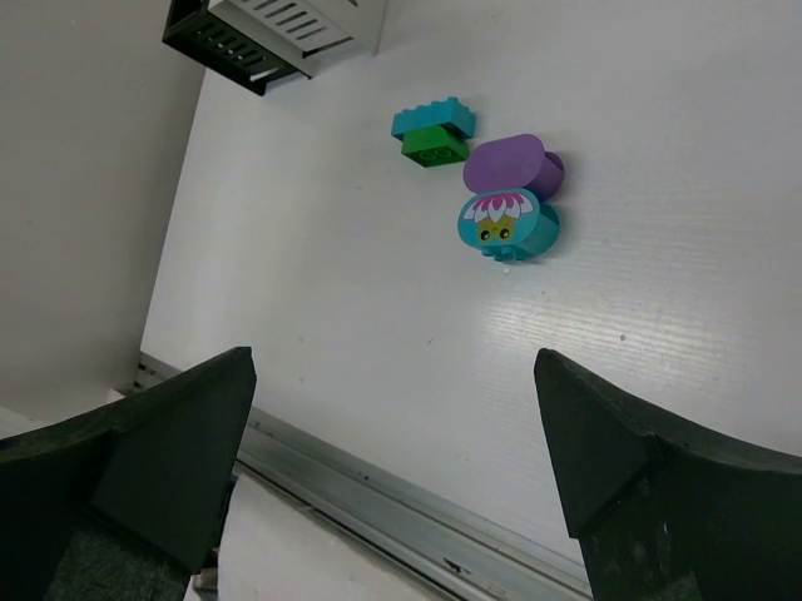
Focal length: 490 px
Q: Must the jaws be moved left so they line up with the purple lego at (516, 162)? Answer yes or no.
A: no
Q: Can you confirm the teal-on-green lego at (446, 113) lies to the right of the end effector? Answer yes or no.
A: yes
Q: Along the approach axis only, how far from the fingertips to the purple lego at (516, 162)? Use a full sentence.
A: Looking down the gripper's axis, the fingertips are behind the purple lego at (516, 162) by 19.8 cm.
Q: How much distance separates the camera from the teal-on-green lego at (446, 113)? Use a full sentence.
A: From the viewpoint of this photo, the teal-on-green lego at (446, 113) is 37.6 cm away.
